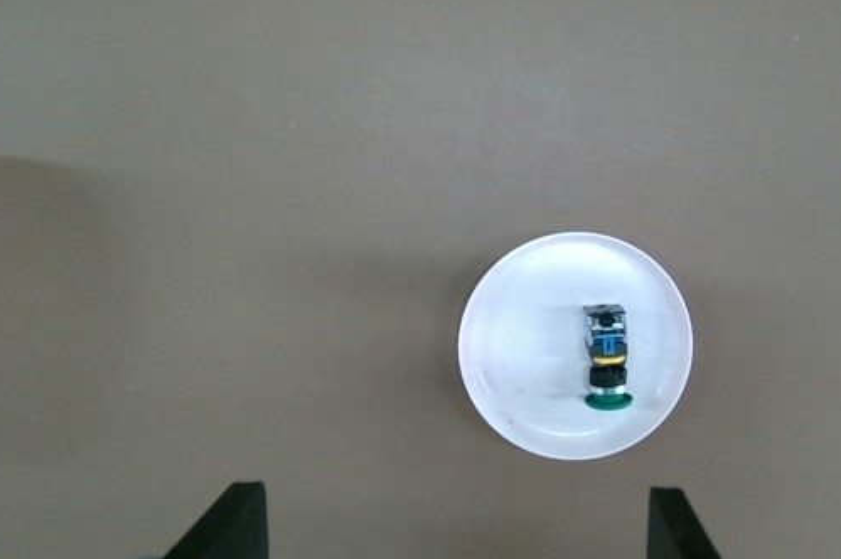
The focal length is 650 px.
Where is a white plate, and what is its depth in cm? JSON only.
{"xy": [523, 356], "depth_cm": 53.0}
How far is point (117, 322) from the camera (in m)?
0.53
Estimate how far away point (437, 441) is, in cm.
54.6
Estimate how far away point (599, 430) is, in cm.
53.6
